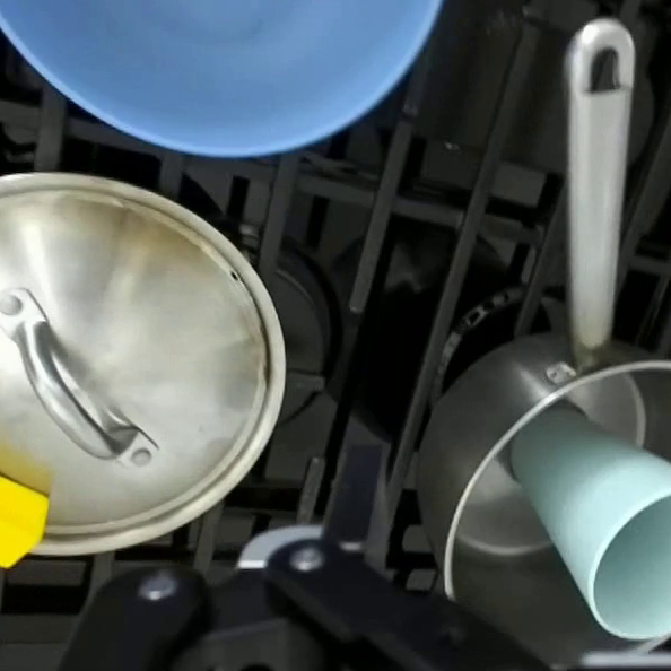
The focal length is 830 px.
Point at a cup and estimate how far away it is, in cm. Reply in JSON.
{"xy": [595, 496], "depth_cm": 40.7}
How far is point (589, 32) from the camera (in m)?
0.31
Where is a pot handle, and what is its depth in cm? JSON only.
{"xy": [599, 191], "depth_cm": 34.4}
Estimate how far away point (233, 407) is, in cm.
42.9
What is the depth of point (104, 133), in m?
0.36
